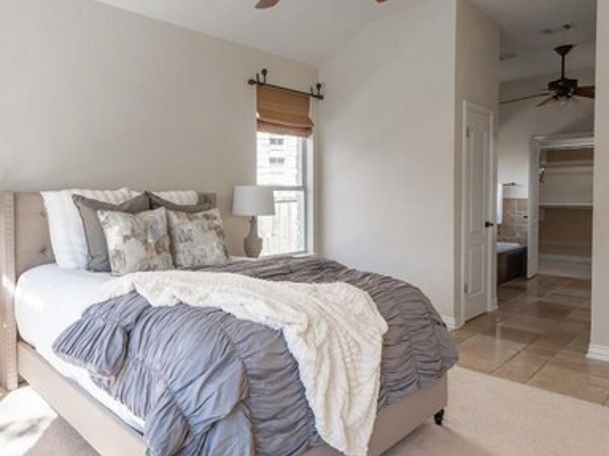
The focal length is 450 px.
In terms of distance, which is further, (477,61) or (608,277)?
(477,61)

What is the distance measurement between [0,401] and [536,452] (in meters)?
2.91

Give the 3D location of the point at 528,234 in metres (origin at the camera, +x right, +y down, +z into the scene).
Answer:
(3.14, 0.08, 6.97)

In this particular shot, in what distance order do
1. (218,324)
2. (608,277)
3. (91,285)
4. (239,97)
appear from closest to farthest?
(218,324)
(91,285)
(608,277)
(239,97)

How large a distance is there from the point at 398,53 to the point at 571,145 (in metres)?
4.50

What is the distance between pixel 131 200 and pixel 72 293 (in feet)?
3.06

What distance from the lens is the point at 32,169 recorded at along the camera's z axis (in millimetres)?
2868

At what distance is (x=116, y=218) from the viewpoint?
2615 mm

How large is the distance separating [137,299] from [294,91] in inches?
142

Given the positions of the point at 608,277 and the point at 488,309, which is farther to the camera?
the point at 488,309

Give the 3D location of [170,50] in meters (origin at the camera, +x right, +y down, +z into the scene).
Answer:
(-1.15, -1.53, 3.68)

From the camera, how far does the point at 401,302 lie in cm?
225

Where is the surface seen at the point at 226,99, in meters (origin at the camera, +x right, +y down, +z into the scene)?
(-0.76, -1.23, 4.18)

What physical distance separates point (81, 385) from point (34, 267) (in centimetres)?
121

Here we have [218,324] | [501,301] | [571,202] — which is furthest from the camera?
[571,202]

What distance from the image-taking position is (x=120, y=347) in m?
1.59

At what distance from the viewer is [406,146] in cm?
452

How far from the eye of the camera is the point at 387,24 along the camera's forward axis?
4.54 m

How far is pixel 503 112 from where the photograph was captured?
23.9 feet

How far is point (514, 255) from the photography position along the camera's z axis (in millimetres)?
6801

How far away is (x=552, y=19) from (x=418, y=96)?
1713 millimetres

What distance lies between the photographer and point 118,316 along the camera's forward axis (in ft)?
5.52
